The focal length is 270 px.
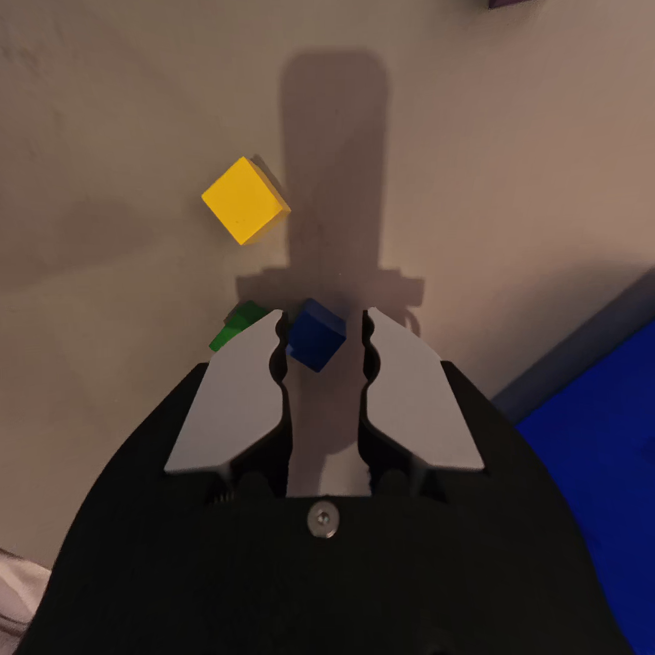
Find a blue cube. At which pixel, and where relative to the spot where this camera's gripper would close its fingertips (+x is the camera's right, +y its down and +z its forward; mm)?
(315, 336), offset (-5, 11, -8)

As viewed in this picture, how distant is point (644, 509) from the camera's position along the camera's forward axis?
0.345 ft

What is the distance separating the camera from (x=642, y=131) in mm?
123

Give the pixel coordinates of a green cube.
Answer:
(241, 320)

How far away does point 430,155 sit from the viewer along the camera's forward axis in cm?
12.9

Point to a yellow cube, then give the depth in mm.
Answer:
[244, 200], 117 mm

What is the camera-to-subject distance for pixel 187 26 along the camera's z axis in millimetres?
116

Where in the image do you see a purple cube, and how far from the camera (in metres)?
[503,2], 0.108 metres

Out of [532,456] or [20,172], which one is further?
[20,172]

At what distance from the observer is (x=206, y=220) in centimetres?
14.3

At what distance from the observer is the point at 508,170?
13.0 centimetres

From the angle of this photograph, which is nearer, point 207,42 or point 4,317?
point 207,42

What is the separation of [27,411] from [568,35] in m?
0.36

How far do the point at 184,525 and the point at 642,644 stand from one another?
144 mm

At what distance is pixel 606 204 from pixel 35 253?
29.8 centimetres

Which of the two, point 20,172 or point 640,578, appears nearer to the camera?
point 640,578

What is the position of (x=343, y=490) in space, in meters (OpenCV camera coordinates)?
(0.012, 0.121, 0.205)

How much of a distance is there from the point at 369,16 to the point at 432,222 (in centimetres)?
8.7

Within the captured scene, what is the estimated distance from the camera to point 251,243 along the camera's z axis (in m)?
0.15

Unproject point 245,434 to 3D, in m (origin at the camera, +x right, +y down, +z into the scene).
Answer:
(-0.021, 0.027, 0.070)

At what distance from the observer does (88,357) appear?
17.4 centimetres
